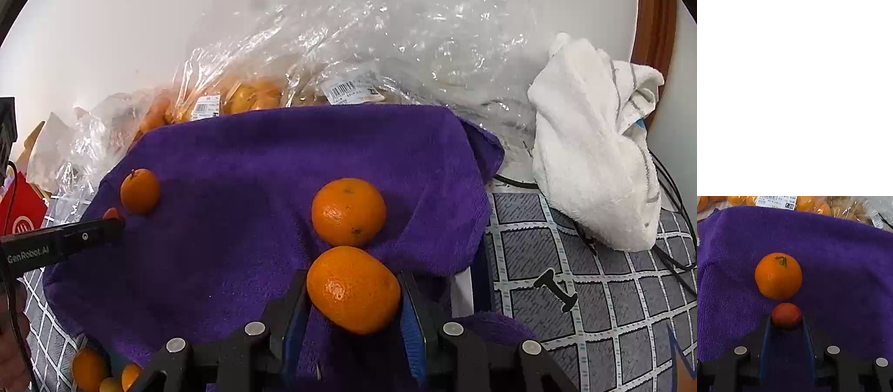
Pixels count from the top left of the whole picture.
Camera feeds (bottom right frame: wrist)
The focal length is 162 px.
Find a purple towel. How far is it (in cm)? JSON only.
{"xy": [841, 259], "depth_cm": 20.2}
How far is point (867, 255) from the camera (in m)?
0.216
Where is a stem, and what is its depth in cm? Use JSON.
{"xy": [783, 261], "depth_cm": 13.5}
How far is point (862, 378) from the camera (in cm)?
6.1
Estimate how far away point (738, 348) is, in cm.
7.7
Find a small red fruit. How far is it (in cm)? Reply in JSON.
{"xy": [786, 314], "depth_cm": 11.4}
